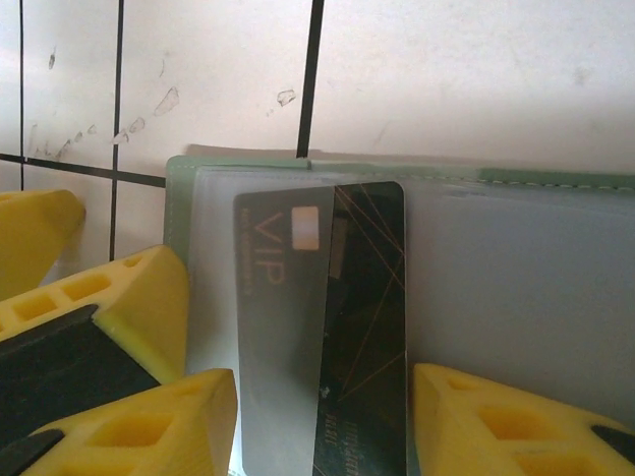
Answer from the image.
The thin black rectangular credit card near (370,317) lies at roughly 97 mm from the camera.
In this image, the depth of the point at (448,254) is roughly 91 mm.
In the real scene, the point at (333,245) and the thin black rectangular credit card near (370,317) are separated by 20 mm, point to point.
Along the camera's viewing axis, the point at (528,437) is 69 mm out.
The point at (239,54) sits 126 mm from the camera.
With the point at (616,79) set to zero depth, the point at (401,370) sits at 20 mm.
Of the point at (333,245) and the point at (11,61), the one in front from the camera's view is the point at (333,245).
